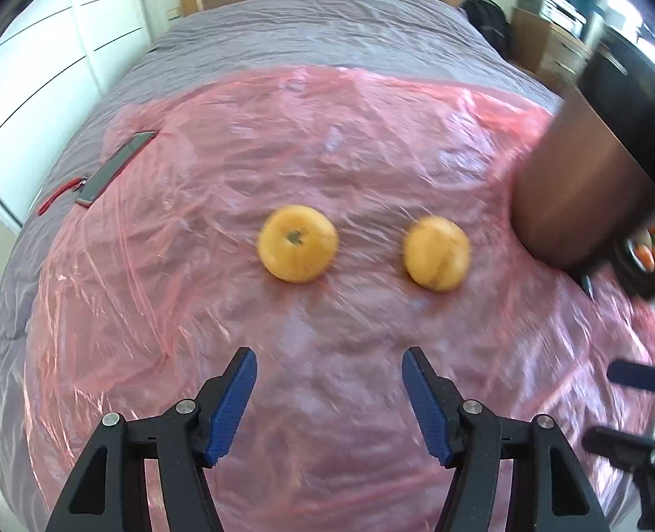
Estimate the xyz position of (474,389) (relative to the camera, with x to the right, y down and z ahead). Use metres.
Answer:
(0.094, 0.078, 0.144)

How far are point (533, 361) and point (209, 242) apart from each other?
26.0cm

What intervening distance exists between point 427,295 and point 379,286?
1.39 inches

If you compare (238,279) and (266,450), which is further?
(238,279)

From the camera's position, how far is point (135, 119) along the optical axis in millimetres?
350

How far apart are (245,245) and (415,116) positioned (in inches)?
9.76

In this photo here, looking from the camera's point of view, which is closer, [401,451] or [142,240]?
[401,451]

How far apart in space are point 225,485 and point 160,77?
783 millimetres

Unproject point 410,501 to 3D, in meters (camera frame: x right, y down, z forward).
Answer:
(0.050, 0.138, 0.112)

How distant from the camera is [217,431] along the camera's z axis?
0.07 metres

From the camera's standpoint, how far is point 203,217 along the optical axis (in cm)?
21.1

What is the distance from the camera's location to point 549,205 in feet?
0.60

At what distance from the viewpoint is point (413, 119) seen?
0.28 m

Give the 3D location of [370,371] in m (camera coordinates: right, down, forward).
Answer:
(0.026, 0.063, 0.154)

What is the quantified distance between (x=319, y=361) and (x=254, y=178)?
16.6 cm

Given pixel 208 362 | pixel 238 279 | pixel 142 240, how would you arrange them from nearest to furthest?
pixel 208 362, pixel 238 279, pixel 142 240

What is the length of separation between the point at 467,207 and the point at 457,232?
5.9 centimetres

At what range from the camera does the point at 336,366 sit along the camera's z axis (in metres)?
0.15

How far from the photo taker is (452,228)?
183 mm

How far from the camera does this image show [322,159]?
9.36 inches

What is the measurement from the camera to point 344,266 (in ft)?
0.66

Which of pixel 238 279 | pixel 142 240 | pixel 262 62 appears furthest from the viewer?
pixel 262 62

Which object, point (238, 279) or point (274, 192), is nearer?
point (238, 279)
